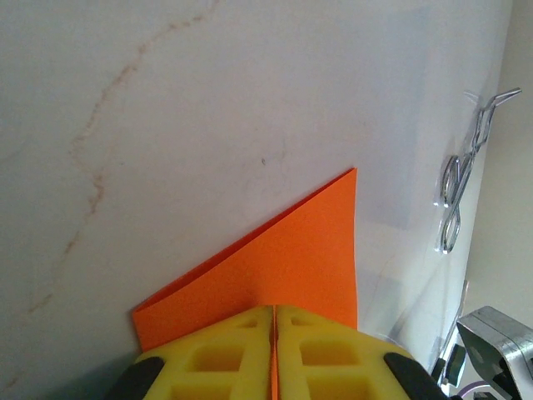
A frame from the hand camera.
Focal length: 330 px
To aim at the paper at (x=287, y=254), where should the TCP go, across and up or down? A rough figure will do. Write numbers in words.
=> right five millimetres; up eleven millimetres
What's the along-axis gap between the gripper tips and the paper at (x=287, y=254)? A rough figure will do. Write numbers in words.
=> eighteen millimetres
